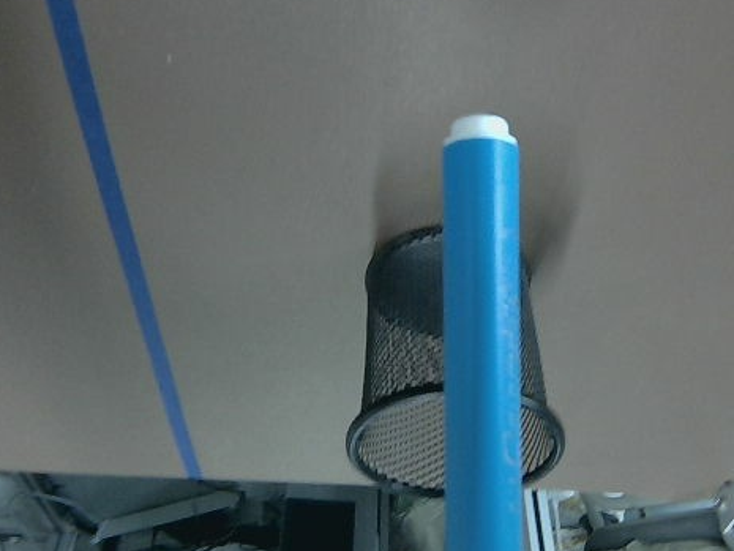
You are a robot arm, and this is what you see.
[request] Give a pixel on the blue pen, and its distance along the optical axis in cm.
[reply] (482, 362), 12 cm
